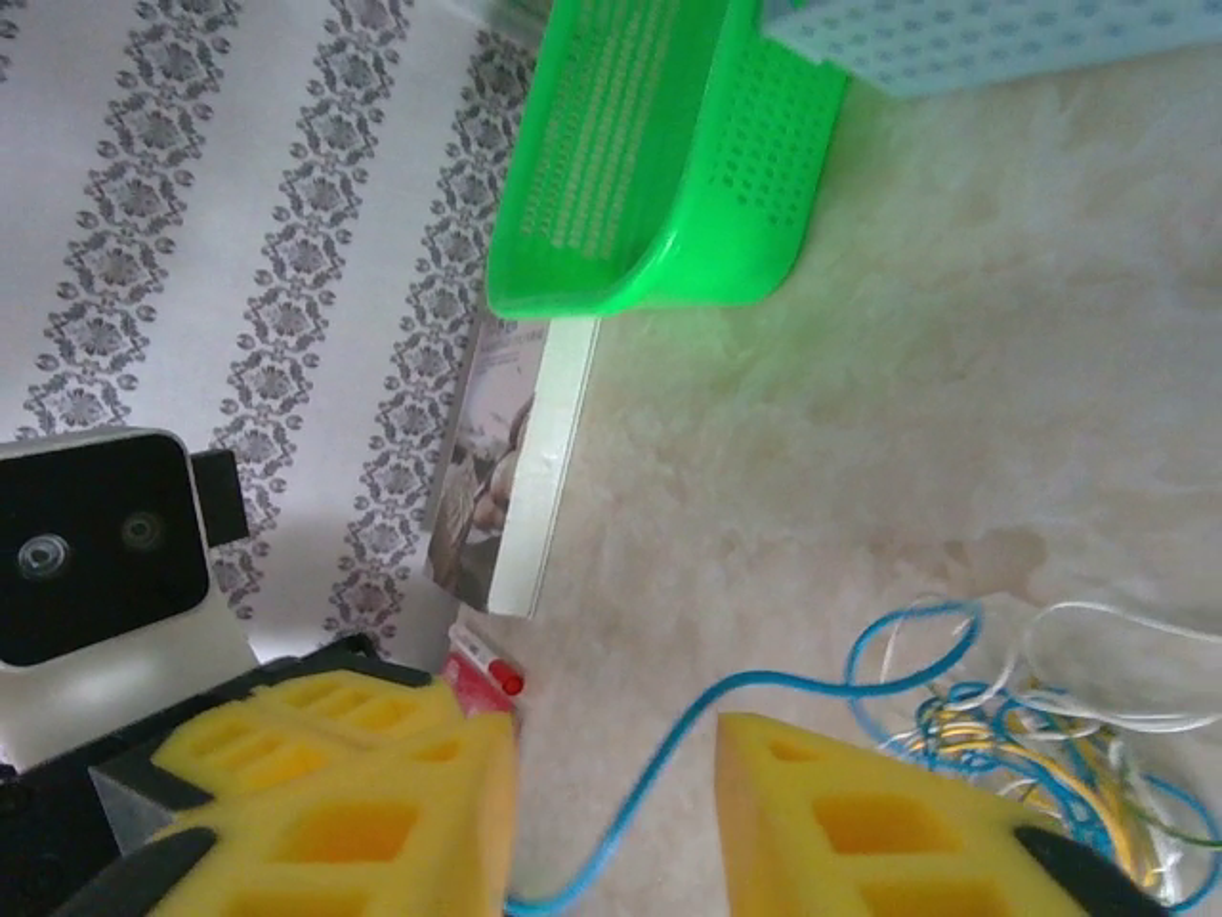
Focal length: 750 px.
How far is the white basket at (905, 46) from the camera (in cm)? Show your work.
Physical span ≈ 14.4 cm
Edges: (789, 47), (1179, 47)
Span in the image = 1179 − 789 = 390 px
Distance from the camera = focal length × physical span ÷ span in the image = 750 × 14.4 ÷ 390 = 27.7 cm
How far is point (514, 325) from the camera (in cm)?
63.0
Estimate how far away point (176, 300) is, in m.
0.636
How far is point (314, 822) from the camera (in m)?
0.069
